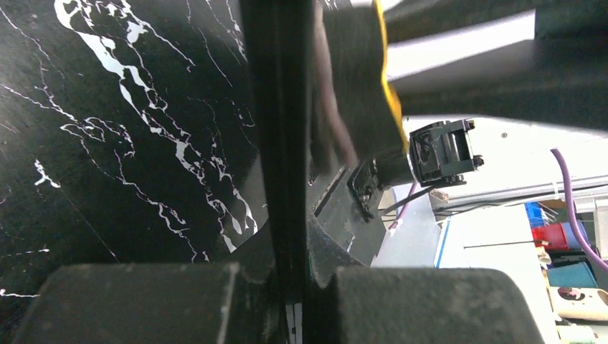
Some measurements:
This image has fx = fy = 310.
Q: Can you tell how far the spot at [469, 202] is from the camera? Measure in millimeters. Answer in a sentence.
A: The spot at [469, 202] sits 735 mm from the camera.
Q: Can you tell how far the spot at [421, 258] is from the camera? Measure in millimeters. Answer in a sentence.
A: The spot at [421, 258] sits 603 mm from the camera.
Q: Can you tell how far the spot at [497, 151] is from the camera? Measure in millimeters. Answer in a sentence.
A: The spot at [497, 151] sits 376 mm from the camera.
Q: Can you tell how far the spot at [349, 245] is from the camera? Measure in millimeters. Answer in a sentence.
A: The spot at [349, 245] sits 386 mm from the camera.
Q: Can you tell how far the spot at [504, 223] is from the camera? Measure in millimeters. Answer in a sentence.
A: The spot at [504, 223] sits 2702 mm from the camera.
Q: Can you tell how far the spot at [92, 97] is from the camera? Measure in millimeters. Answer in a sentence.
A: The spot at [92, 97] sits 177 mm from the camera.
